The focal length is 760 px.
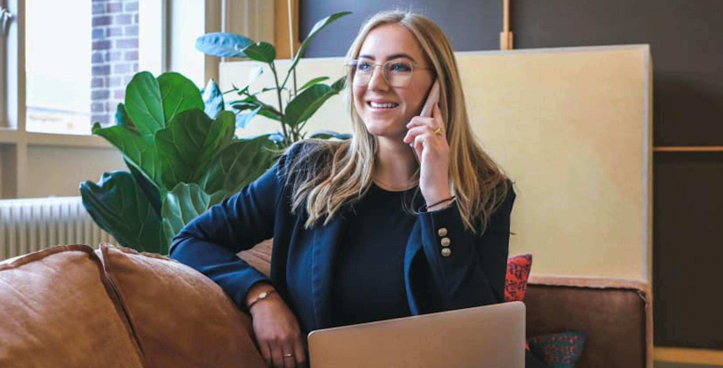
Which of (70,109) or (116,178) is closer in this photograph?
(116,178)

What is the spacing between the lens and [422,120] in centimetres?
155

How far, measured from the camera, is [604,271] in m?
3.07

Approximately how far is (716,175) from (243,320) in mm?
3529

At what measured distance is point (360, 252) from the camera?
1536 mm

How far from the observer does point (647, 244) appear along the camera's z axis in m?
3.01

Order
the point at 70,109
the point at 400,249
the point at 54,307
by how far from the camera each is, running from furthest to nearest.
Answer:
1. the point at 70,109
2. the point at 400,249
3. the point at 54,307

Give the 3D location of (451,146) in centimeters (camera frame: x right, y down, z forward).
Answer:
(20, -8, 166)

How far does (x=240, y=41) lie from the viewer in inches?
106

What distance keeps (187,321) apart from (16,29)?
2556mm

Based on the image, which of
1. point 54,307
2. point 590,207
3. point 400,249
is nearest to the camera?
point 54,307

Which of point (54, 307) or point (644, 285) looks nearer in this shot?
point (54, 307)

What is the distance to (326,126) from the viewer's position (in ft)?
11.1

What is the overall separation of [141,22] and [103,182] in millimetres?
2244

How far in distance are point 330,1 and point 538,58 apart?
204 cm

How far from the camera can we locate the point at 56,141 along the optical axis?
3442 mm

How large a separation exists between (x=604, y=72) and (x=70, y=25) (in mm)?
2592

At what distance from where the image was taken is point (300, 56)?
266cm

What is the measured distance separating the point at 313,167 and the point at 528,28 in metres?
3.09

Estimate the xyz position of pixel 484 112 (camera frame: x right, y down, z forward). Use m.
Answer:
(0.51, -0.30, 3.17)

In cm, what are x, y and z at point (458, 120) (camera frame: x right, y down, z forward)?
(21, -14, 166)

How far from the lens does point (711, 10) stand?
4120 millimetres
